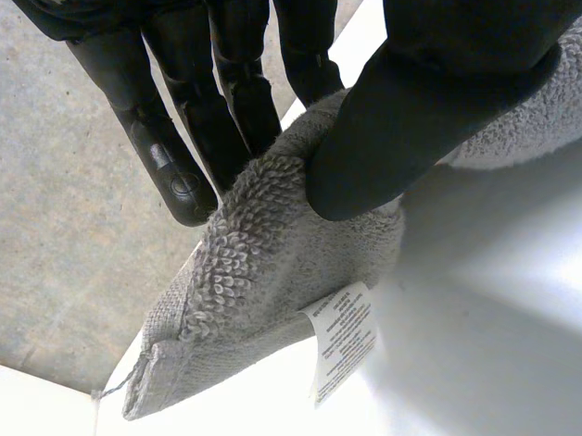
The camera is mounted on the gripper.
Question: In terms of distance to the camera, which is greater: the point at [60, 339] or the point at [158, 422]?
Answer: the point at [60, 339]

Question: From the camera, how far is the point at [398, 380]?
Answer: 217 millimeters

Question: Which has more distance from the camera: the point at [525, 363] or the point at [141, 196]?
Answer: the point at [141, 196]

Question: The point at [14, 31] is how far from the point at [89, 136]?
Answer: 176 millimeters

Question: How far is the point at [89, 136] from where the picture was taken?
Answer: 604 millimeters

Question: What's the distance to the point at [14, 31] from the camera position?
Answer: 546 millimeters

